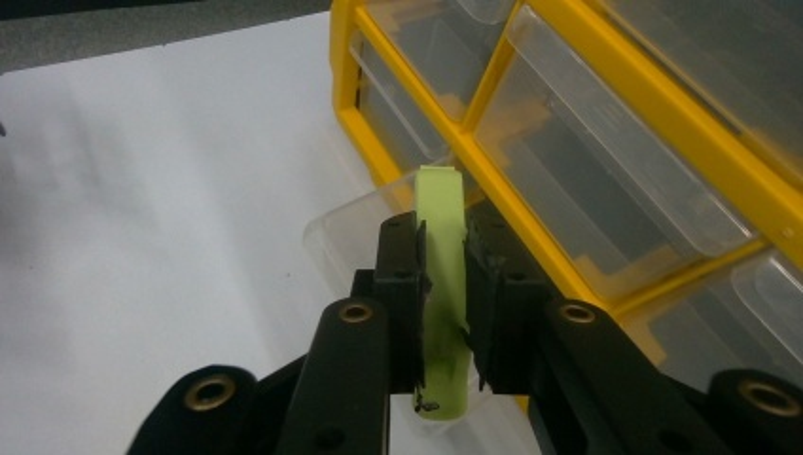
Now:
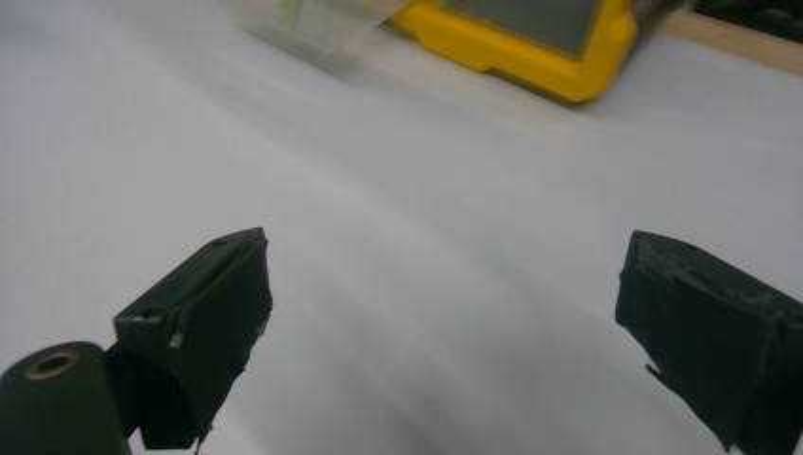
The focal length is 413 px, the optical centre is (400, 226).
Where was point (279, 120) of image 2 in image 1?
out of view
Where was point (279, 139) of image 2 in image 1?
out of view
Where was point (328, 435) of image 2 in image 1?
out of view
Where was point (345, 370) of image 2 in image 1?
out of view
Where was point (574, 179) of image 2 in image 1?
out of view
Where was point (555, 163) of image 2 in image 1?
out of view
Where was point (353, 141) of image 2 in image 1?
out of view
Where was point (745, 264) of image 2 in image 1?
out of view
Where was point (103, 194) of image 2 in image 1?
out of view
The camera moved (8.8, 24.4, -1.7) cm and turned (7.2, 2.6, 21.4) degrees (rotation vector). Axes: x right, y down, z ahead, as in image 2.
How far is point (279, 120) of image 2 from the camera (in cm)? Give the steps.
Same point in image 1: out of view, so can't triangulate
Depth ≈ 25.0 cm
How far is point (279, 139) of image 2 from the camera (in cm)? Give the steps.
Same point in image 1: out of view, so can't triangulate
Depth ≈ 23.8 cm
